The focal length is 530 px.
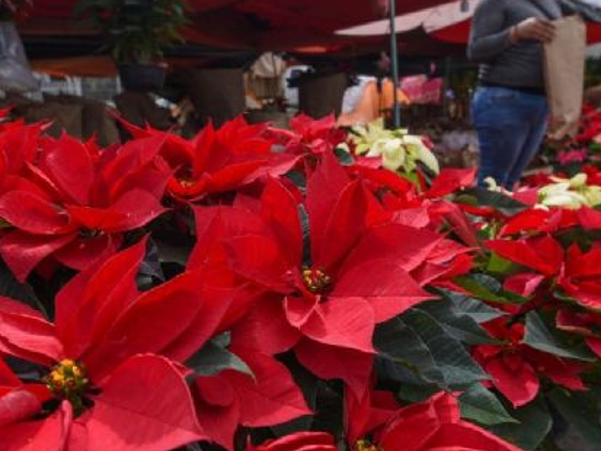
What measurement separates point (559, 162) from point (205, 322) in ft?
13.7

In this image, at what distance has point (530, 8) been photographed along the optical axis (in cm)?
239

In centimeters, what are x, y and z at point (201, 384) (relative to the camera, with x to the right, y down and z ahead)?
(-8, 12, 42)

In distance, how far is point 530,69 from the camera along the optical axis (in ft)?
7.94

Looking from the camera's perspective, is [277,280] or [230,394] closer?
[230,394]

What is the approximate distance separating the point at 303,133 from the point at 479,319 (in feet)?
2.01

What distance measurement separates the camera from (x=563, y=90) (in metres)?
2.33

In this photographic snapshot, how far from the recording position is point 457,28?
8354 millimetres

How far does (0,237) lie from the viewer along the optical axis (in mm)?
524

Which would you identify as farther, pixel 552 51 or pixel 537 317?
pixel 552 51

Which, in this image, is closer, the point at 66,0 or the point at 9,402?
the point at 9,402

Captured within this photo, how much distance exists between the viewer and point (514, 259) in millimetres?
815

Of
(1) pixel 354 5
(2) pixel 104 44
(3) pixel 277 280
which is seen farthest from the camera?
(1) pixel 354 5

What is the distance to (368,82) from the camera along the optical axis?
44.3ft

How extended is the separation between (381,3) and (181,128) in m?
1.82

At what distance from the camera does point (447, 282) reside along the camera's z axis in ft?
2.15

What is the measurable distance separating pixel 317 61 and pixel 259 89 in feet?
5.18

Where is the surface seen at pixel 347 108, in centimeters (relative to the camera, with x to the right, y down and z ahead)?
(114, -290, 1311)

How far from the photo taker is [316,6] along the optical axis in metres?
5.84

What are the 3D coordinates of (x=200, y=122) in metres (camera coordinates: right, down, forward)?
(-0.84, -0.86, 4.42)

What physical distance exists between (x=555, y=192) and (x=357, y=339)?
3.45 feet

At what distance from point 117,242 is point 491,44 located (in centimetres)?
226

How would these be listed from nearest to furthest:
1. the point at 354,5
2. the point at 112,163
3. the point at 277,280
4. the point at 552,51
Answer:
the point at 277,280
the point at 112,163
the point at 552,51
the point at 354,5
